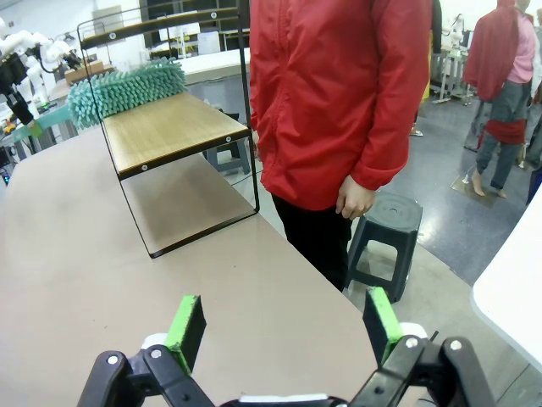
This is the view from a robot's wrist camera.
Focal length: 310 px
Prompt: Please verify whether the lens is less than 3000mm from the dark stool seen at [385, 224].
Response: Yes

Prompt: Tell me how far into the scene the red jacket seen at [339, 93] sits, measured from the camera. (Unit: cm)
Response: The red jacket seen at [339, 93] sits about 51.3cm away.

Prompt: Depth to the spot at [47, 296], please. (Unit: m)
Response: Maybe 0.400m.

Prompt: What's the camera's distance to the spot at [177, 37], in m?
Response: 4.642m from the camera.

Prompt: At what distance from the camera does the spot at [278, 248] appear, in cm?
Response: Somewhere near 47.8cm.

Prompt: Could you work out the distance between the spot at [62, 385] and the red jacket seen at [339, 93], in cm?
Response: I'd say 63.5cm.

